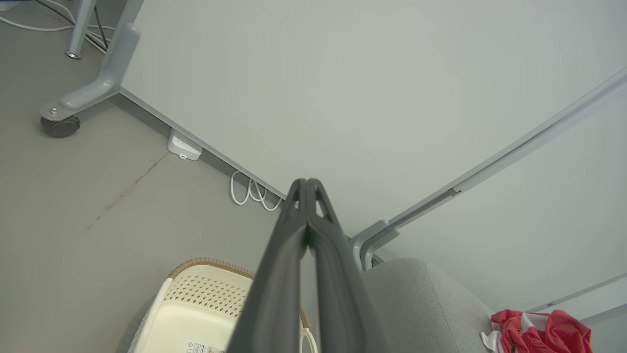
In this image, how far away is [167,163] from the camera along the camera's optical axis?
0.678 metres

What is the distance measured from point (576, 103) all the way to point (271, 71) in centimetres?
83.8

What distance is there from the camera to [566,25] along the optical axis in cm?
51.8

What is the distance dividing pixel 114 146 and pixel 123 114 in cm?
13.0

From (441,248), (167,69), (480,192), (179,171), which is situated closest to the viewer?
(167,69)

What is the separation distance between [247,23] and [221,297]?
1.962ft

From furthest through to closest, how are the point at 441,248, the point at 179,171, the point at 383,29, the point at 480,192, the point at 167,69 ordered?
the point at 441,248, the point at 480,192, the point at 179,171, the point at 167,69, the point at 383,29

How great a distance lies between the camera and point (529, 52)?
1.827ft

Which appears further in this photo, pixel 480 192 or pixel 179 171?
pixel 480 192

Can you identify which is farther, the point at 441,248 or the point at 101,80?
the point at 441,248

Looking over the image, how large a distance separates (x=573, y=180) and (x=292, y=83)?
984mm

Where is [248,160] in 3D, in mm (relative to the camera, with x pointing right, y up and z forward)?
(-201, 28, 753)

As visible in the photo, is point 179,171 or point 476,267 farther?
point 476,267

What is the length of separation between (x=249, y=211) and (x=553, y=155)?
984mm

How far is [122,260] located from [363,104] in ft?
2.133

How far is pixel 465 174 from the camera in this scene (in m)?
0.774

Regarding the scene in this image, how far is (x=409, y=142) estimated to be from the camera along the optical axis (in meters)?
0.708

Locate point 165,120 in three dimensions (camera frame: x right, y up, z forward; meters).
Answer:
(-0.417, 0.137, 0.677)

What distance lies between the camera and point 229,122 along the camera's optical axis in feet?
2.232

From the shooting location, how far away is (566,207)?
2.756 ft

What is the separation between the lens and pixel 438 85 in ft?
2.007

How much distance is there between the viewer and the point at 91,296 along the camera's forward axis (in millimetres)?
395

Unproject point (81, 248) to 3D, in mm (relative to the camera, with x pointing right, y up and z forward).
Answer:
(-429, -149, 426)
